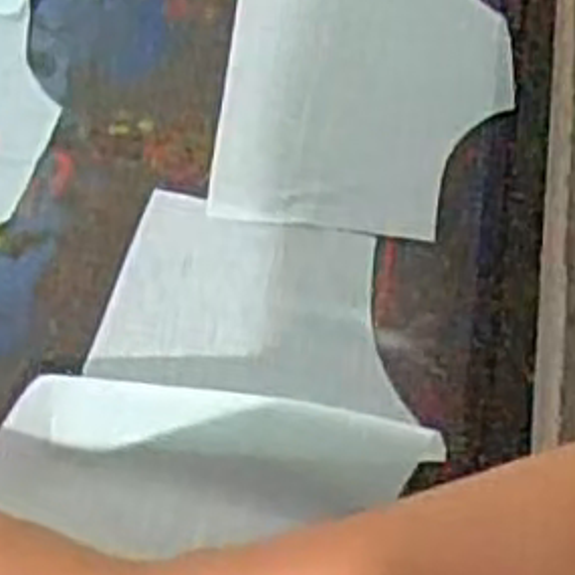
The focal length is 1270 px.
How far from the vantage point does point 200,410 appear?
59.5cm

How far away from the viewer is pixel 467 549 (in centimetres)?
46.3

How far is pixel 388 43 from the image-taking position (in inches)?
31.92

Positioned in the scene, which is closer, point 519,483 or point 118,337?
point 519,483

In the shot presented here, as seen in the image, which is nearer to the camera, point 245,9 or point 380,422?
point 380,422

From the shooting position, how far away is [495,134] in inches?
30.43

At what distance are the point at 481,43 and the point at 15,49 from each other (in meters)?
0.300

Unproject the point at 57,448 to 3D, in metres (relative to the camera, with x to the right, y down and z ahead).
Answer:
(-0.108, 0.076, 0.591)

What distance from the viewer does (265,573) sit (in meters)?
0.477

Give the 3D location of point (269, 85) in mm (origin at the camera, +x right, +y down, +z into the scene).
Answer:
(-11, -123, 776)

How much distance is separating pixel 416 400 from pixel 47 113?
0.925 feet

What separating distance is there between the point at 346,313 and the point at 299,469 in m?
0.108

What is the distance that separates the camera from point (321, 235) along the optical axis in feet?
2.316

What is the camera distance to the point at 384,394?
63.1 centimetres

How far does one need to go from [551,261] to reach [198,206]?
0.198 m

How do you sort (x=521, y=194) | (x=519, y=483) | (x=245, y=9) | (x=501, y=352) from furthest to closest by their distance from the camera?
(x=245, y=9), (x=521, y=194), (x=501, y=352), (x=519, y=483)

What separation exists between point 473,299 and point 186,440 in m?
0.188

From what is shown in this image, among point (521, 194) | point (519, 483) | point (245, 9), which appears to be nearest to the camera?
point (519, 483)

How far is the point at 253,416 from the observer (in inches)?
23.36

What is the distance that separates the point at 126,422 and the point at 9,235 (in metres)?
0.146

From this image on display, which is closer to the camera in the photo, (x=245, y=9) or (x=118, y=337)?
(x=118, y=337)

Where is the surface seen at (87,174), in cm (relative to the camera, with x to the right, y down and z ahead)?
(-11.2, -6.3, 70.4)

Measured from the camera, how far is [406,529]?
1.554 feet
